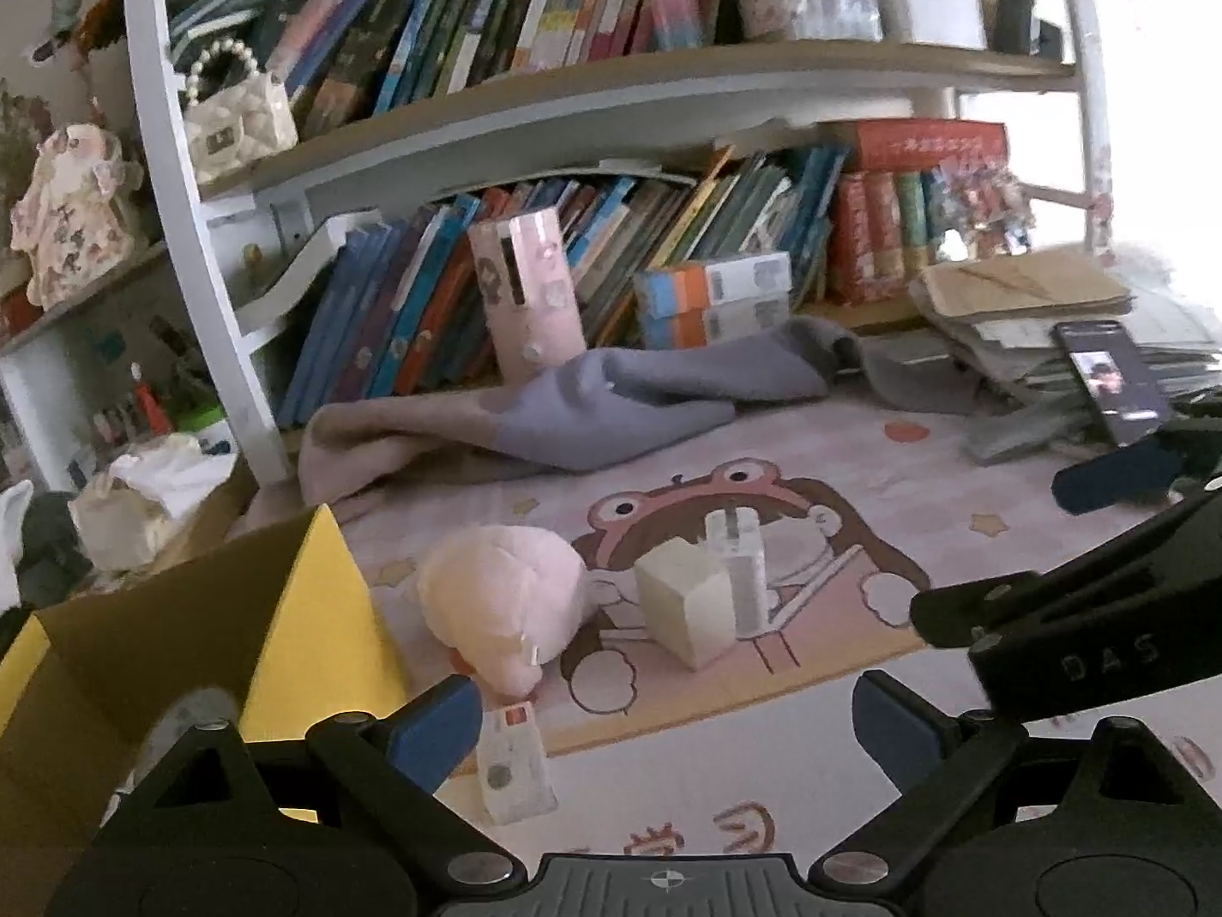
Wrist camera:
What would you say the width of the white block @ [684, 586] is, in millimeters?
Roughly 48 mm.

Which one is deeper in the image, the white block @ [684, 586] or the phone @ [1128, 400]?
The phone sits farther back.

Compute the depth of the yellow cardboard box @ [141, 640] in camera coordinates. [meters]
Looks like 0.272 m.

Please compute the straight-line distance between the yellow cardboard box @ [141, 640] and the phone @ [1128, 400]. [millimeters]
Roughly 683 mm.

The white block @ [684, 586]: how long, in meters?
Roughly 0.067 m.

